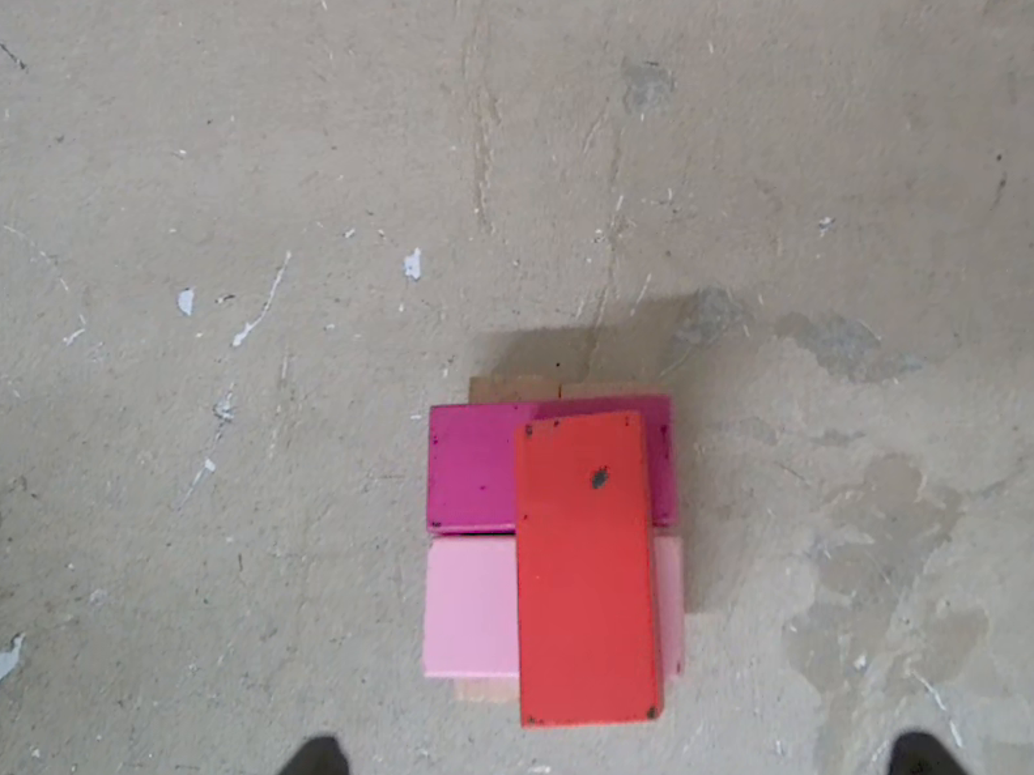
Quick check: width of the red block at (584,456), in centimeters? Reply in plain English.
The red block at (584,456) is roughly 2.9 centimetres across.
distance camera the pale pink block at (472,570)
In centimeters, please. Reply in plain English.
The pale pink block at (472,570) appears at a camera distance of 20.8 centimetres.
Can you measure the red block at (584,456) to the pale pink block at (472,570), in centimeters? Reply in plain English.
A straight line from the red block at (584,456) to the pale pink block at (472,570) would be 3.9 centimetres long.
